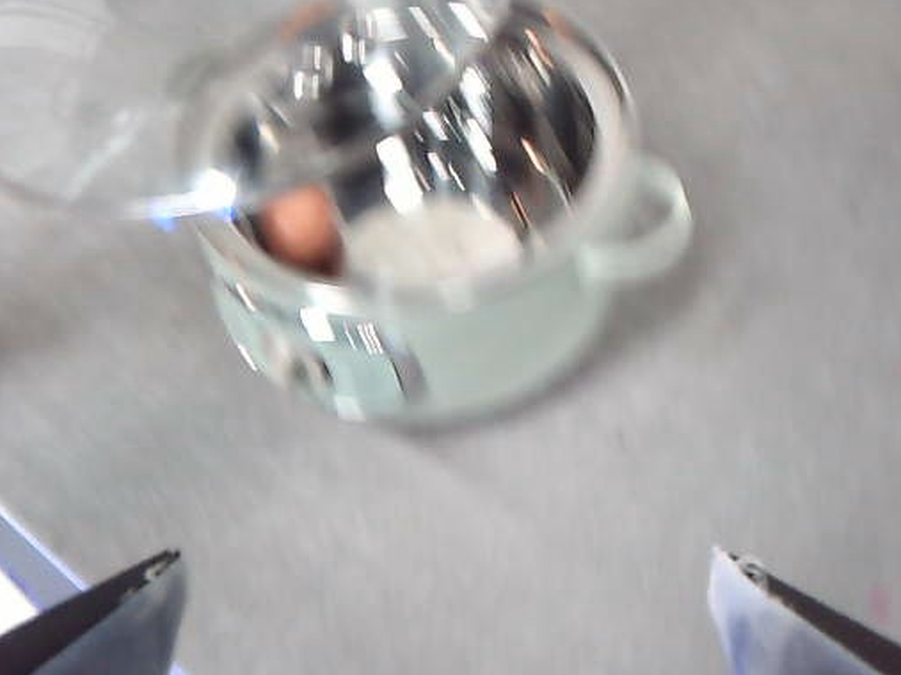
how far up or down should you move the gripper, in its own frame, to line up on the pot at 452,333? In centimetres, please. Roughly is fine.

down by 3 centimetres

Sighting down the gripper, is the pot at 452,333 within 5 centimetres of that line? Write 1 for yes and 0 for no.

1

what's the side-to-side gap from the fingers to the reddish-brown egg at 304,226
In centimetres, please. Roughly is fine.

left by 9 centimetres

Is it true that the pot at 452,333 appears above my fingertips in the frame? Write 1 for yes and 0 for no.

1

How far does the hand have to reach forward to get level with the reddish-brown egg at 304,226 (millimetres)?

347 millimetres

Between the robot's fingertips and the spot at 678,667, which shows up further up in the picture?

the robot's fingertips

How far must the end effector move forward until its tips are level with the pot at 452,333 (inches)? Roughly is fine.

10 inches

